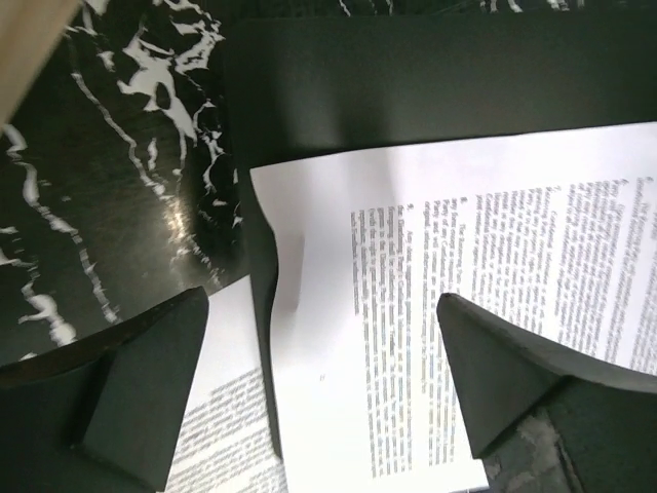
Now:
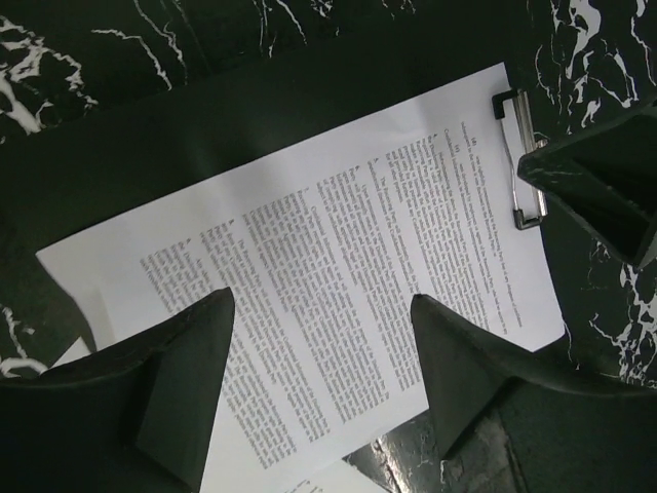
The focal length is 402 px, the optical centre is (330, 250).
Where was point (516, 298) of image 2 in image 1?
out of view
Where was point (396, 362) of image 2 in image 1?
hidden
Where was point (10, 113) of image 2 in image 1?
[171, 110]
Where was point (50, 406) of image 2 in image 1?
on the gripper
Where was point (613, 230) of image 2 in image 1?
out of view
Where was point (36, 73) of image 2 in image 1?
[207, 65]
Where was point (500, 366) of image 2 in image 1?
on the gripper
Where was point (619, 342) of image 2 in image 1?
out of view
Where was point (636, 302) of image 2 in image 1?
out of view
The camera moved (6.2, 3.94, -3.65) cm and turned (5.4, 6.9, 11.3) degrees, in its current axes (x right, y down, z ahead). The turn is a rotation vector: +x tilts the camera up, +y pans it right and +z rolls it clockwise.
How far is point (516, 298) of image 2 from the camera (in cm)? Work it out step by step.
Match in image 1: out of view, so can't triangulate
Depth by eye ≈ 29.8 cm
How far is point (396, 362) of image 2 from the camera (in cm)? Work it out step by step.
Match in image 1: hidden, so can't triangulate
Depth by eye ≈ 27.7 cm
